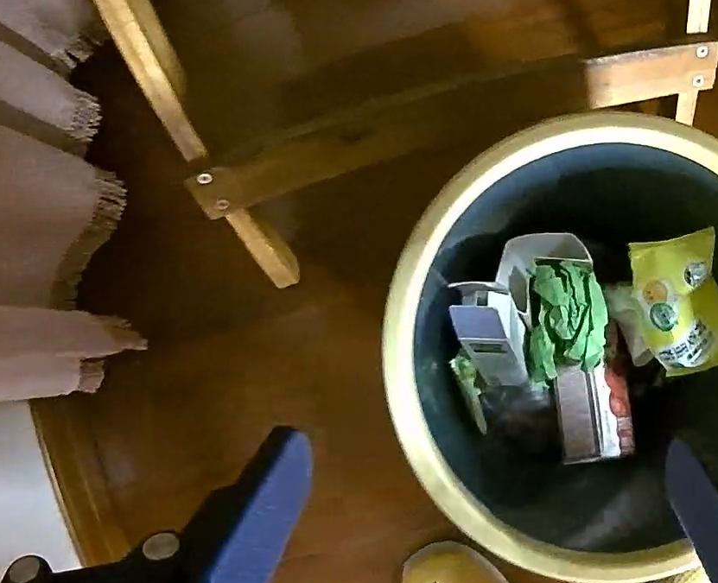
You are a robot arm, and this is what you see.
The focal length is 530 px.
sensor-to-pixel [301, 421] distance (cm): 49.9
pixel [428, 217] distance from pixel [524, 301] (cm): 15.2
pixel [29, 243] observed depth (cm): 43.5
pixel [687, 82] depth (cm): 33.2
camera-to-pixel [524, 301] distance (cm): 36.9
